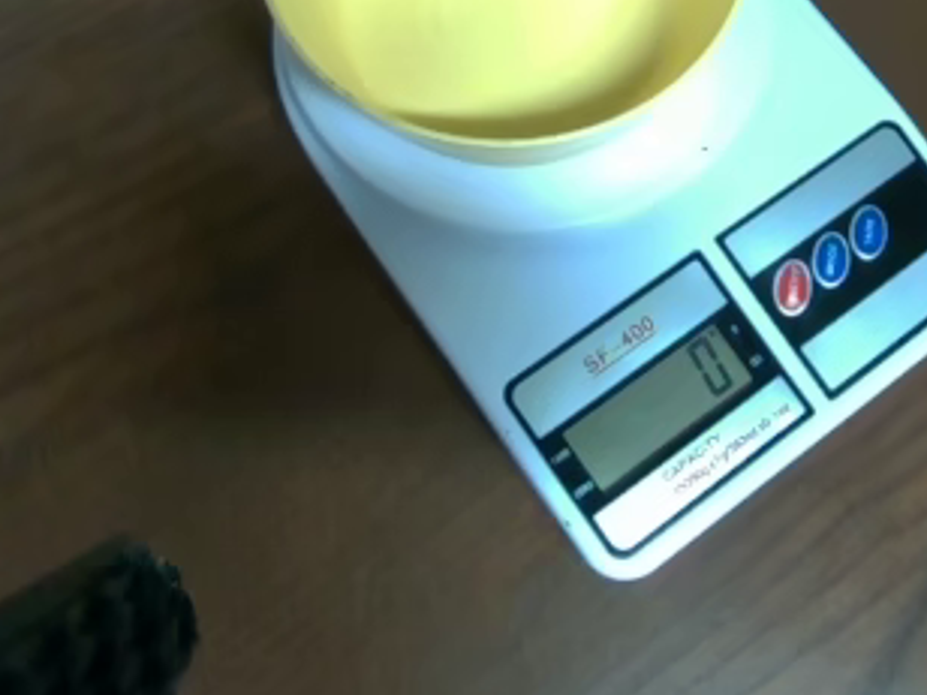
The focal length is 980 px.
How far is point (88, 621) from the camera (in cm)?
8.3
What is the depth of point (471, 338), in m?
0.26
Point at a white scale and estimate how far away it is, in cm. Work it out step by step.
Position in the image: (687, 284)
Endpoints: (428, 330), (836, 30)
Size in the image = sqrt((836 - 428)**2 + (330 - 30)**2) = 506 px
True size ~ 15.2 cm
Depth = focal length * true size / size in the image = 980 * 15.2 / 506 = 29.4 cm
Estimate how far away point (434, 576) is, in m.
0.26
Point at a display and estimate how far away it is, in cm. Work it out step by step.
Position in the image: (675, 392)
Endpoints: (582, 461), (733, 351)
Size in the image = sqrt((733 - 582)**2 + (461 - 351)**2) = 187 px
True size ~ 5.1 cm
Depth = focal length * true size / size in the image = 980 * 5.1 / 187 = 26.7 cm
